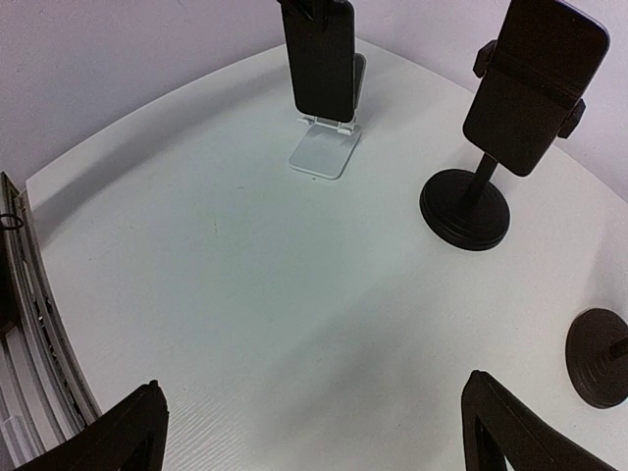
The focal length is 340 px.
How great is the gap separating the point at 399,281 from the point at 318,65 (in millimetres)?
232

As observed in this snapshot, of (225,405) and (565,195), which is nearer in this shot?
(225,405)

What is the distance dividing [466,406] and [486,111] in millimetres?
229

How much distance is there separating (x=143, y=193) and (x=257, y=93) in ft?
0.82

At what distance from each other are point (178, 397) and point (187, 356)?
39 millimetres

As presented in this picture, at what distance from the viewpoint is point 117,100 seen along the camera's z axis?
1.575ft

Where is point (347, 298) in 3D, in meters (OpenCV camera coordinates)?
(0.038, 0.058, 0.308)

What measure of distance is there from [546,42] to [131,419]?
0.28 meters

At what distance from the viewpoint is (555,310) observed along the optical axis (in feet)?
0.95

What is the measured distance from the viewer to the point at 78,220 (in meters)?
0.37

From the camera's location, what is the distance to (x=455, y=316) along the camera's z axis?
0.29 metres

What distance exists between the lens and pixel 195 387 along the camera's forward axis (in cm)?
26.0

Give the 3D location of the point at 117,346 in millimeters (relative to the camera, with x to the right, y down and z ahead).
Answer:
(-183, 106, 278)

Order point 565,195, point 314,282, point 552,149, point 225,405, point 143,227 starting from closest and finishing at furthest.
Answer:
point 225,405 → point 314,282 → point 143,227 → point 565,195 → point 552,149

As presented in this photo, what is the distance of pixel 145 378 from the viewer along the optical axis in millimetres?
263

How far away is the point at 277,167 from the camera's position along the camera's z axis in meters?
0.41

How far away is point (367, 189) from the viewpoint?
385 mm

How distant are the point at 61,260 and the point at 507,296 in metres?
0.51

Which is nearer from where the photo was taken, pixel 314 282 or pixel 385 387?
pixel 385 387

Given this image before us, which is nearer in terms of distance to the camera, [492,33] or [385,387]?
[385,387]

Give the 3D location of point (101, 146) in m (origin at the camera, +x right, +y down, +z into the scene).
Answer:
(-0.324, -0.141, 0.452)

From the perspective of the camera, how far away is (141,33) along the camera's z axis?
0.43m

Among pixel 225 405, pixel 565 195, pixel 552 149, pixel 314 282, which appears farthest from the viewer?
pixel 552 149
